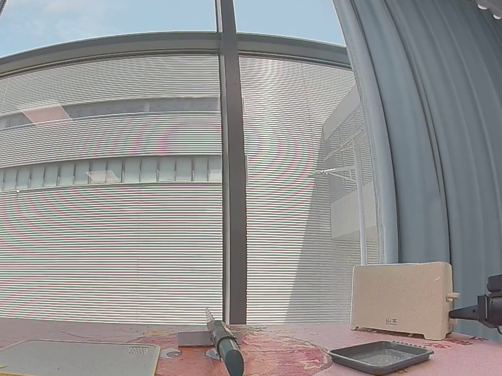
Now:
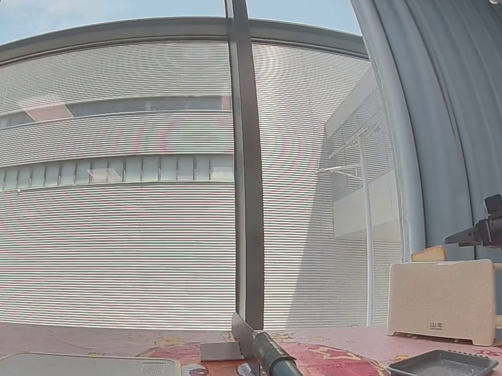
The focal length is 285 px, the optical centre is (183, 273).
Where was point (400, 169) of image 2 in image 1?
[376, 175]
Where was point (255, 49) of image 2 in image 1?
[243, 61]
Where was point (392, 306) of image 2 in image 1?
[354, 303]
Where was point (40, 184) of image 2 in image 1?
[42, 185]
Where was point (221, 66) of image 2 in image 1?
[214, 72]
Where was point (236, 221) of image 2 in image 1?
[223, 221]
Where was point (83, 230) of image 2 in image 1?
[82, 232]
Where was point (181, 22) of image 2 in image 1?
[174, 34]
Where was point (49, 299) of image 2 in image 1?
[50, 295]
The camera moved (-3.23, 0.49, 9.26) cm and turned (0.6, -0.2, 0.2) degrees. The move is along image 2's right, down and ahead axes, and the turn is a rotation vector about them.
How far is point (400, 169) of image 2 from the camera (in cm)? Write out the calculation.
Same point in image 1: (376, 175)
Lens distortion: too large to triangulate
Depth by eye ≈ 77.4 cm
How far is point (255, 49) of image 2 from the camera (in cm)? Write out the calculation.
Same point in image 1: (243, 61)
Lens distortion: too large to triangulate
Depth by eye ≈ 99.1 cm
